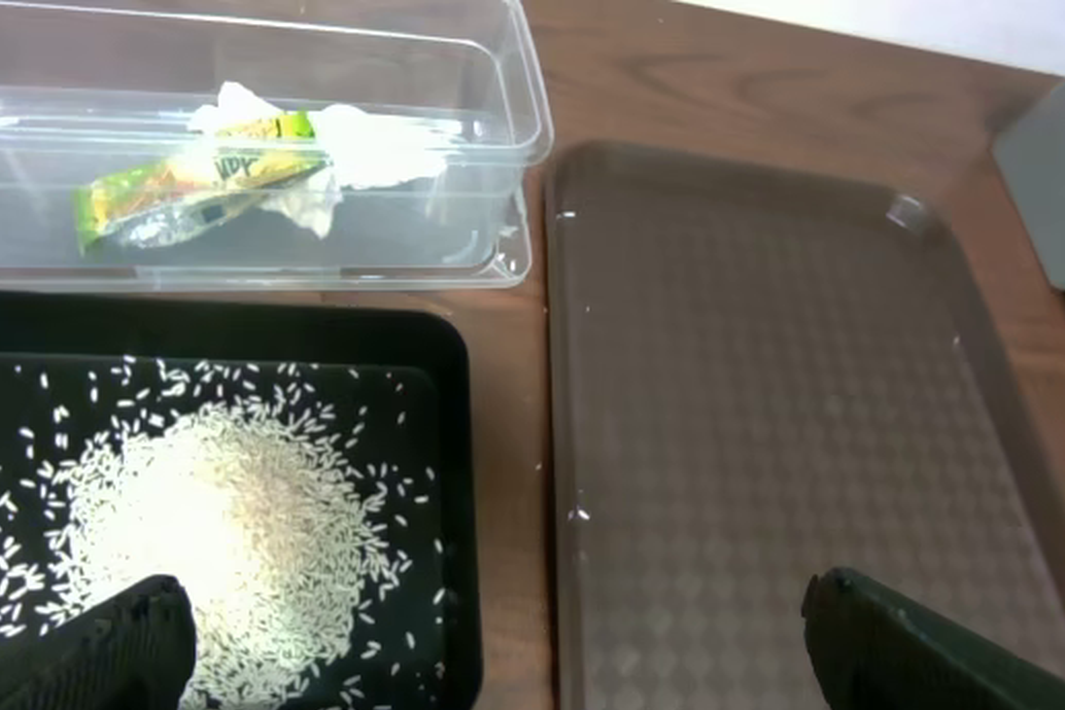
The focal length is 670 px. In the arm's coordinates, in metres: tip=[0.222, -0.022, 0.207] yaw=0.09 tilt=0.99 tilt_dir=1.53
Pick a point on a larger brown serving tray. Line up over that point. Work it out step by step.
Larger brown serving tray: pixel (761, 371)
Where the gripper would land: (388, 701)
Gap right in the image ≈ 0.204 m
Gap up in the image ≈ 0.181 m
Image right, in the arm's axes = (cos(yaw), sin(yaw)) = (cos(0.09), sin(0.09)) = (0.996, 0.090)
Image up, in the arm's axes = (-sin(yaw), cos(yaw)) = (-0.090, 0.996)
Move = gap right × image right + gap up × image up = 0.204 × (0.996, 0.090) + 0.181 × (-0.090, 0.996) = (0.187, 0.199) m
Goal = tip + move = (0.222, -0.022) + (0.187, 0.199) = (0.409, 0.177) m
Distance to move = √(0.187² + 0.199²) = 0.273 m
Lined up before the move (within 0.02 m)? 0.273 ≥ 0.02, so no
